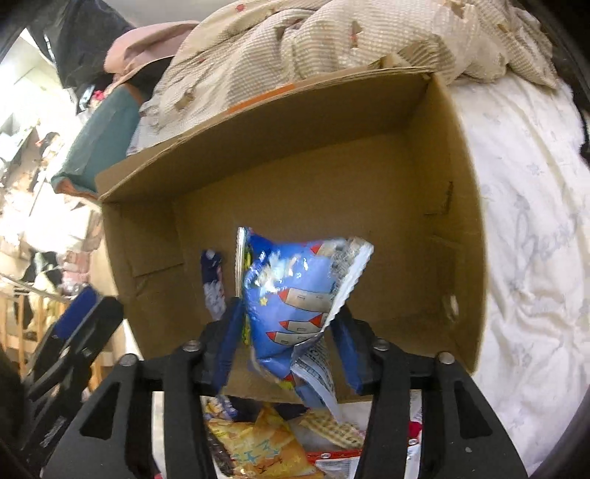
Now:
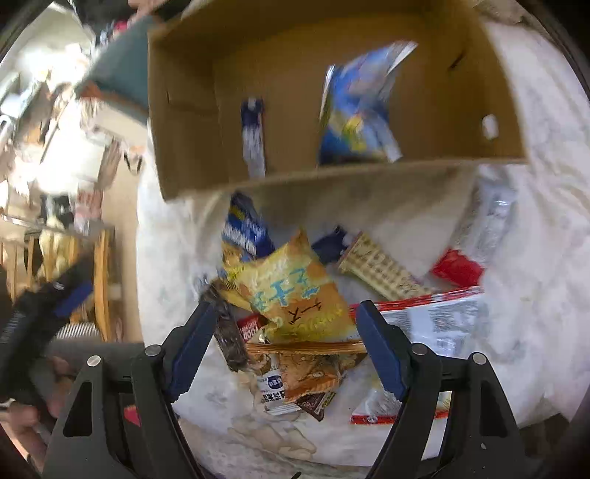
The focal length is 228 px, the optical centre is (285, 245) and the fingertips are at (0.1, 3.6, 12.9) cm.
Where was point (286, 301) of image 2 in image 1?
[255, 462]
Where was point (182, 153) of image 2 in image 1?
[155, 320]
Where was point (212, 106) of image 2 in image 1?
[176, 254]
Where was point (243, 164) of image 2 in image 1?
[211, 317]
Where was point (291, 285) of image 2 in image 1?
[258, 453]
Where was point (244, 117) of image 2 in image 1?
[204, 273]
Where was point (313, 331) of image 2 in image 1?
[277, 475]
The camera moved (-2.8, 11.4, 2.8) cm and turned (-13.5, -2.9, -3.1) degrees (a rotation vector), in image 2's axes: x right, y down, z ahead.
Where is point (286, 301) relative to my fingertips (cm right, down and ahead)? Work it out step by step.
In image 1: (255, 462)
Lens distortion: too large to triangulate
Depth by eye ≈ 13.8 cm
Right of the camera = (x - centre x) * depth / focal length = (286 - 285) * 13.8 / 228 = 0.1 cm
Down from the camera = (y - centre y) * depth / focal length = (301 - 245) * 13.8 / 228 = 3.4 cm
From the fingertips = (right, down, depth) - fingertips = (0.1, 3.4, 13.8) - (0.1, 3.6, 12.9) = (0.0, -0.2, 0.9) cm
If I closed now, would that point be between the fingertips? maybe
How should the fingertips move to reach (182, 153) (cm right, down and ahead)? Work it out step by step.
In image 1: (155, 320)
Lens distortion: too large to triangulate
Depth by eye ≈ 19.3 cm
Right of the camera ≈ -10.1 cm
Down from the camera ≈ -8.9 cm
From the fingertips = (right, down, depth) - fingertips = (-10.1, -8.9, 19.3) - (0.1, 3.6, 12.9) = (-10.2, -12.5, 6.4) cm
If I closed now, would that point be between the fingertips? no
